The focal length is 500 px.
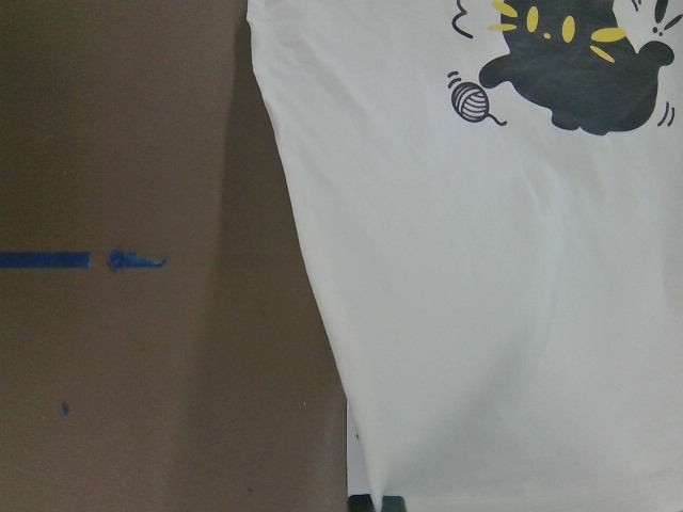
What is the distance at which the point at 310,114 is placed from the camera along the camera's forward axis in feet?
1.129

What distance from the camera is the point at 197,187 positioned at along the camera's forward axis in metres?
0.336

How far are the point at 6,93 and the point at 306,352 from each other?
25.8cm

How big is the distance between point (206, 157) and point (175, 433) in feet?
0.625

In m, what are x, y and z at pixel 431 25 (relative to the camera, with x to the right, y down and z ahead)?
(0.064, -0.168, 0.356)

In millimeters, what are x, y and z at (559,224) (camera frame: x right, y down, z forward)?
(161, -26, 368)

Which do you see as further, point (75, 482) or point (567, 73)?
point (567, 73)

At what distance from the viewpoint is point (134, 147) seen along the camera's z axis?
32.8cm

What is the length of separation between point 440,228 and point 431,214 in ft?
0.038

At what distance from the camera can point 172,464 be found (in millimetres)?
342

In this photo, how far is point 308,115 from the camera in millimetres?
344

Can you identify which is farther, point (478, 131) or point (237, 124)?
point (478, 131)

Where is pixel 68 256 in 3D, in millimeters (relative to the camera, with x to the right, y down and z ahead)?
(-179, -2, 324)

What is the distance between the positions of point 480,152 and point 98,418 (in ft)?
1.065

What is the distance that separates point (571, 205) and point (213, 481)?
328 millimetres

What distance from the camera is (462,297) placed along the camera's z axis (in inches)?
13.73

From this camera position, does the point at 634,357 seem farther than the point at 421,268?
Yes

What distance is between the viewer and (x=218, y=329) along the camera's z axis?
34.3 centimetres

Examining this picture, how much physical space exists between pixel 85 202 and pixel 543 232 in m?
0.319

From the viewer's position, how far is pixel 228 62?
336 millimetres

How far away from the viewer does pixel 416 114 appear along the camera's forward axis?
0.356 metres
